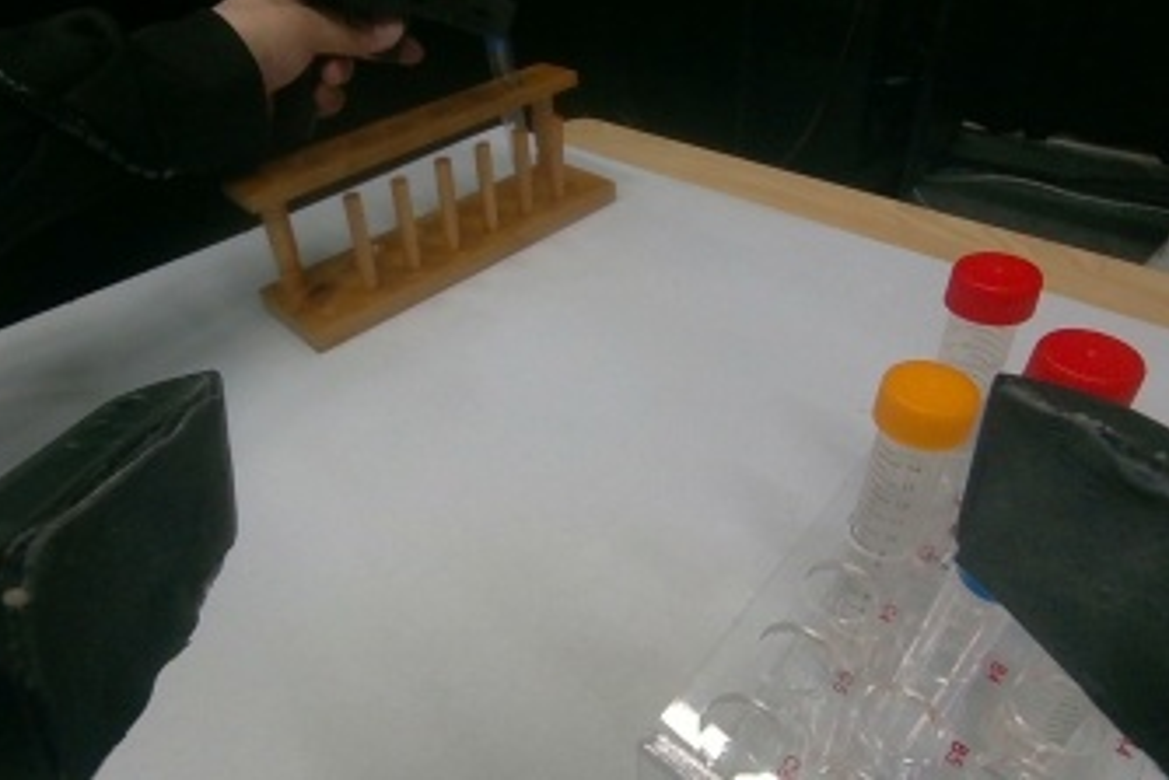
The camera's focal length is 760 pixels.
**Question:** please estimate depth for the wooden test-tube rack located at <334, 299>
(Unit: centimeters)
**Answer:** 43.4 cm, roughly.

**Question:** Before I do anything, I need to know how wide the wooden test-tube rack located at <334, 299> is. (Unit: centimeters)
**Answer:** The wooden test-tube rack located at <334, 299>: about 9.8 cm.

